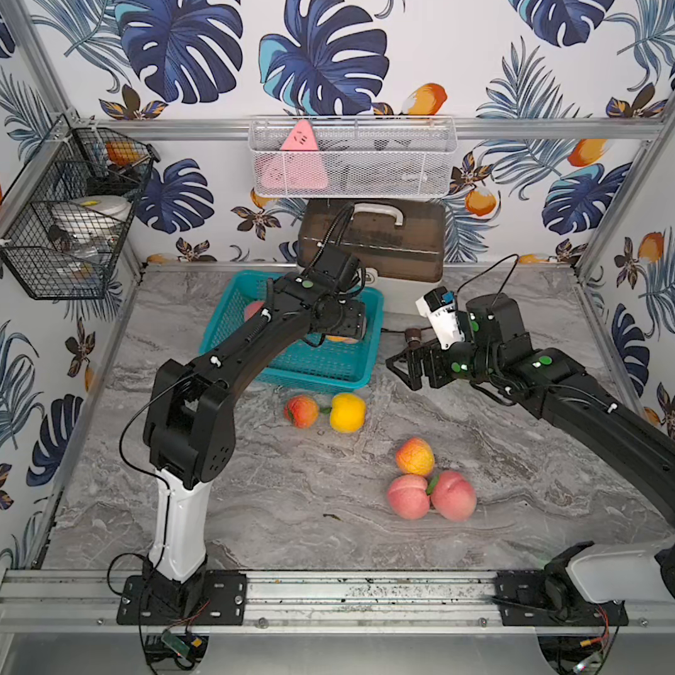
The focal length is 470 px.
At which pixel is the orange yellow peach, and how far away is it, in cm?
(415, 456), 85.5 cm
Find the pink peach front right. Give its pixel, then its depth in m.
(453, 497), 0.800 m
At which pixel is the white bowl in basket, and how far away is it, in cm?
(95, 221), 81.6 cm
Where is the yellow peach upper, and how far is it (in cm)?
(348, 412), 91.4 cm
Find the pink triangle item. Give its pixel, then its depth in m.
(298, 165), 0.905 m
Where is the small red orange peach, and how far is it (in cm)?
(301, 411), 91.1 cm
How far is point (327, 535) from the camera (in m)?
0.83
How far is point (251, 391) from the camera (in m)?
1.00
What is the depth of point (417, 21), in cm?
81.7
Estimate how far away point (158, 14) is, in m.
0.80
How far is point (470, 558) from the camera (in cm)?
80.3
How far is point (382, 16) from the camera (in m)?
0.81
